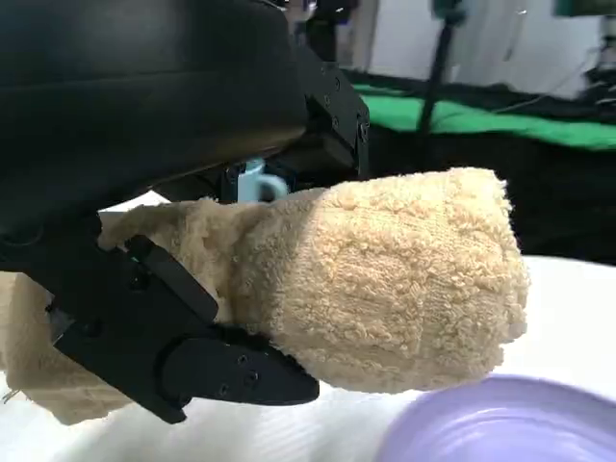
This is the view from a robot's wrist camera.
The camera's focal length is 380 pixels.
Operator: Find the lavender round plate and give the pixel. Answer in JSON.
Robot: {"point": [510, 434]}
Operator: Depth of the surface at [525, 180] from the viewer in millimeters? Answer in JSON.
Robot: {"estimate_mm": 642}
